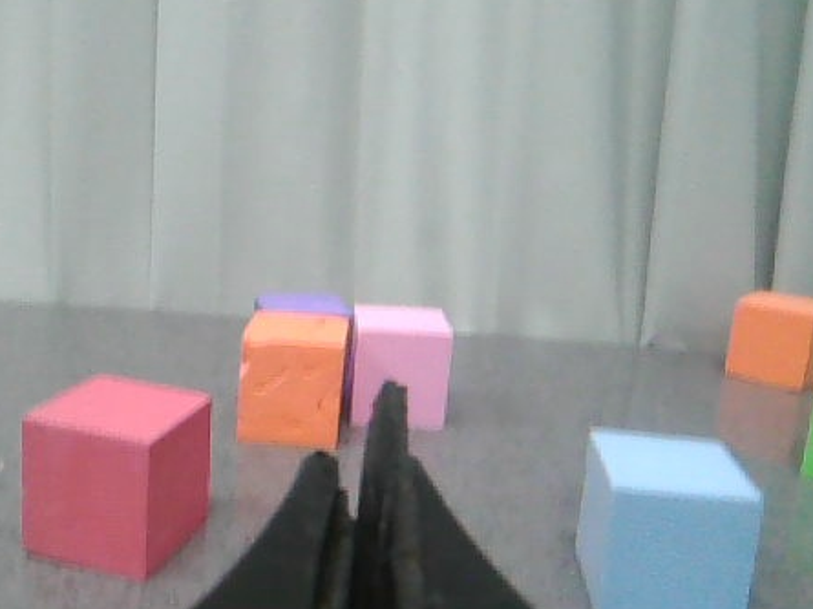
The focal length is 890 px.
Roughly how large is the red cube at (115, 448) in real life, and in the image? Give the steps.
Real span ≈ 9.2 cm
Opposite edges: (113, 572), (117, 377)
Span in the image = √((117 − 113)² + (572 − 377)²) = 195 px
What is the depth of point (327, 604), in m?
0.086
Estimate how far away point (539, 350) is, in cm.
76.6
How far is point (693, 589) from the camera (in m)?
0.363
